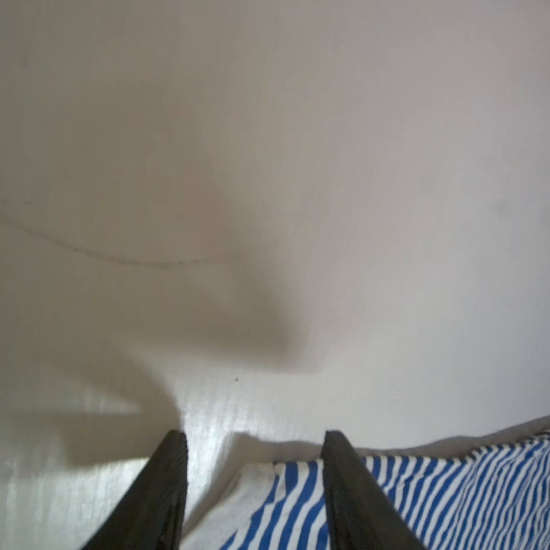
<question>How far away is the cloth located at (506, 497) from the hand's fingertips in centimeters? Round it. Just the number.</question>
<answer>21</answer>
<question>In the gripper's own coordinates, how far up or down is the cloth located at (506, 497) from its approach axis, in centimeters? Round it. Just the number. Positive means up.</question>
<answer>-12</answer>
